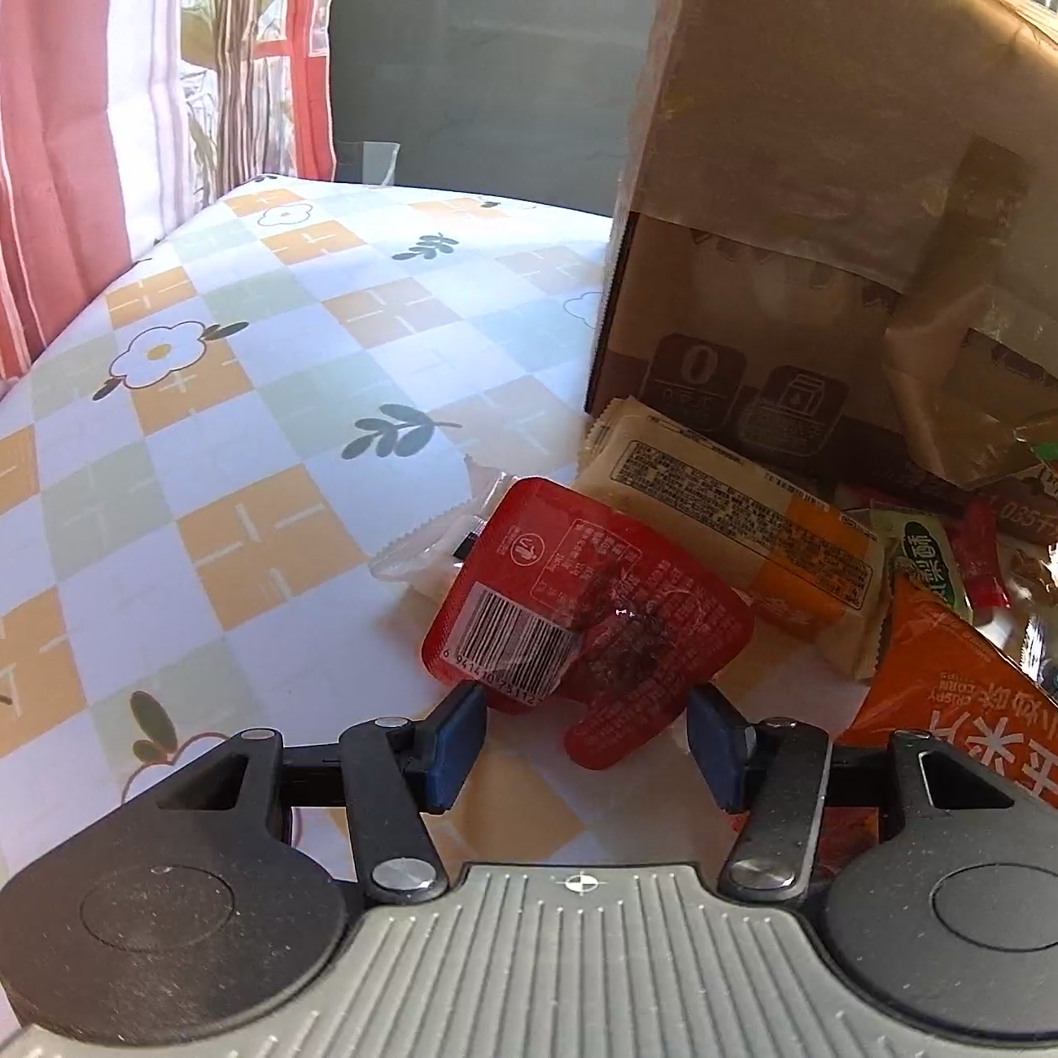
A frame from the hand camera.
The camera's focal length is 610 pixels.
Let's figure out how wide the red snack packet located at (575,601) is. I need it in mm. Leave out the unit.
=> 67
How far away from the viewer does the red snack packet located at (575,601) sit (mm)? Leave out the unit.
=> 153
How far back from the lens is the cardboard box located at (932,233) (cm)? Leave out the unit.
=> 15.9
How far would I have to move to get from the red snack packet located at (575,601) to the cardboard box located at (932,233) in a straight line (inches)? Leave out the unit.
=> 6.6
